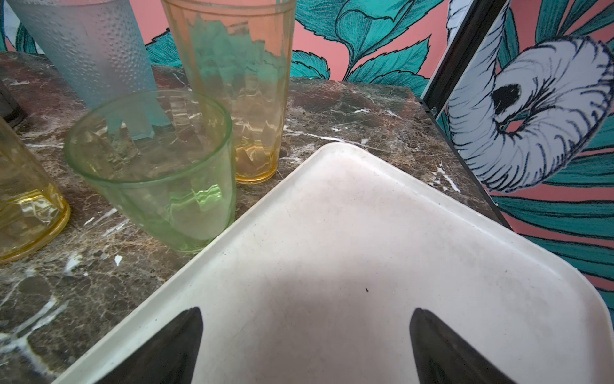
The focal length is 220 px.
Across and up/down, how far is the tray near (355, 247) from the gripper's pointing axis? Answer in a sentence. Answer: It's 48 millimeters right and 36 millimeters down.
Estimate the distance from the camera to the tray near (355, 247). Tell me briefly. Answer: Looks like 193 millimeters.
